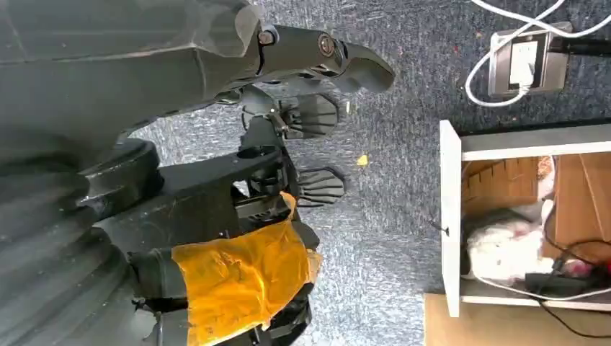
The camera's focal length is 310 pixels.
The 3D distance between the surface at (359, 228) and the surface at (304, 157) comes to 24 centimetres.
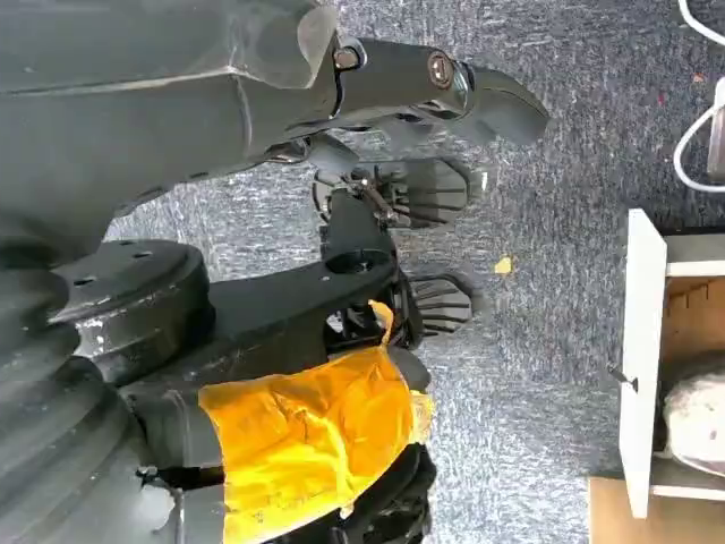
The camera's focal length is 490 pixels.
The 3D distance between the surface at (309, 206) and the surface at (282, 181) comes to 6 centimetres.
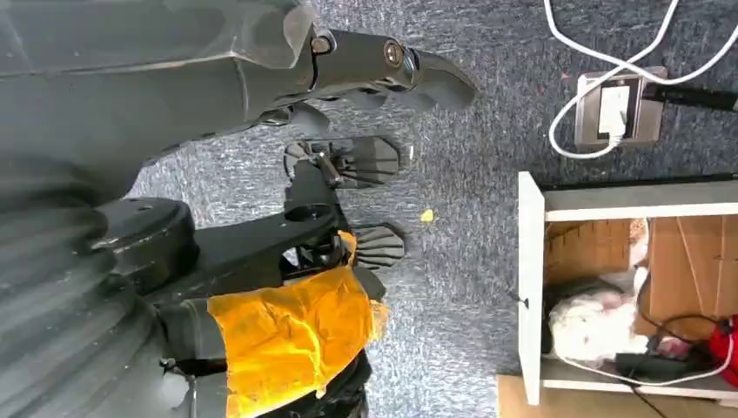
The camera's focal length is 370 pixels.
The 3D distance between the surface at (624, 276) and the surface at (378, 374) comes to 59 centimetres.
